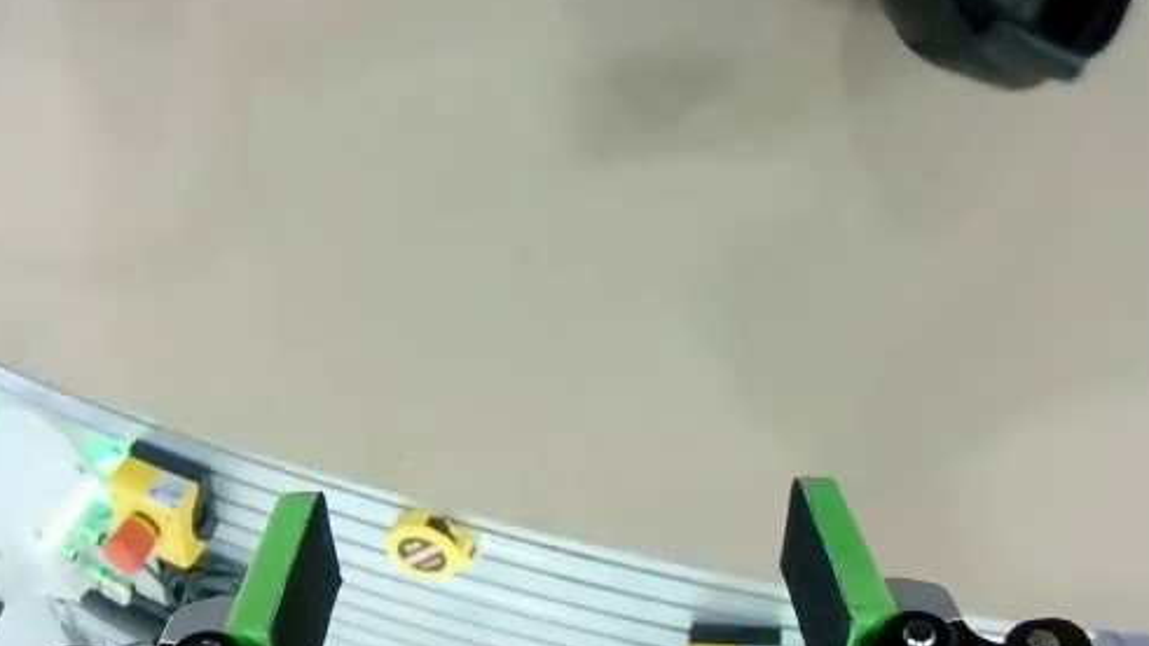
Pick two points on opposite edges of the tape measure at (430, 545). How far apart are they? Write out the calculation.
Physical span ≈ 6.4 cm
Opposite edges: (394, 528), (469, 565)
Span in pixels = √((469 - 394)² + (565 - 528)²) = 84 px
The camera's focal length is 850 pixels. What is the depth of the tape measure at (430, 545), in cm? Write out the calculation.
Distance from the camera = focal length · physical span / span in pixels = 850 · 6.4 / 84 = 64.8 cm
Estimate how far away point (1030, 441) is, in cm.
32.3
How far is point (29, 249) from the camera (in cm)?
39.8
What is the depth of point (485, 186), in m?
0.322
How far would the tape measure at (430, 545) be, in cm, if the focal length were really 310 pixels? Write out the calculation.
Distance from the camera = focal length · physical span / span in pixels = 310 · 6.4 / 84 = 23.6 cm
